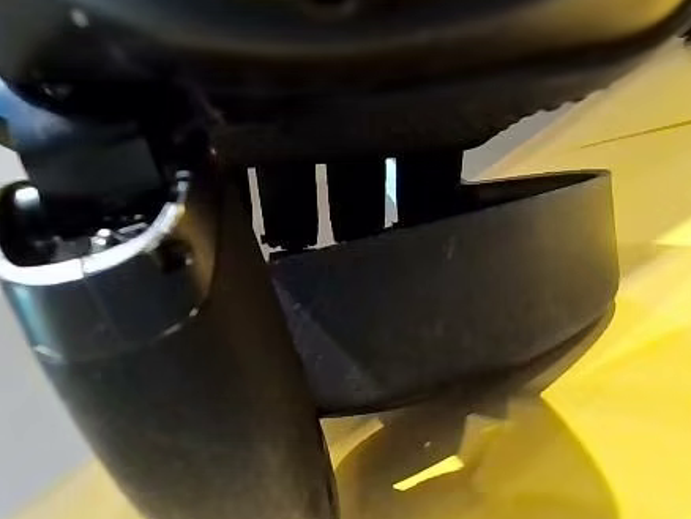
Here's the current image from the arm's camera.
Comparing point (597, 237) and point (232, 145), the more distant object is point (597, 237).
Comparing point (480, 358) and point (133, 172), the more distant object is point (480, 358).
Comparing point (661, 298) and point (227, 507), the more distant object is point (661, 298).
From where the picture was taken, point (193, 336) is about 6 centimetres away.
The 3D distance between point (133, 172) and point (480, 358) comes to 8 centimetres.
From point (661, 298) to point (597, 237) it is 3 centimetres.
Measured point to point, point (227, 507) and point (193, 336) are 3 centimetres apart.
